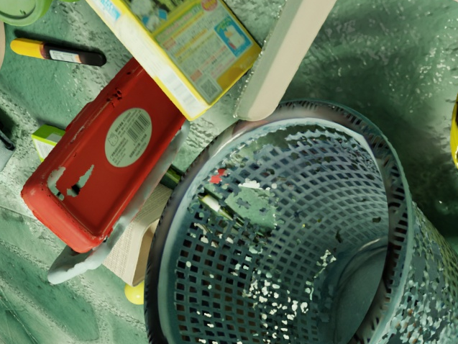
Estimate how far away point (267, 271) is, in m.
0.71
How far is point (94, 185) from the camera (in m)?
0.54
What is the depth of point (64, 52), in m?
0.68
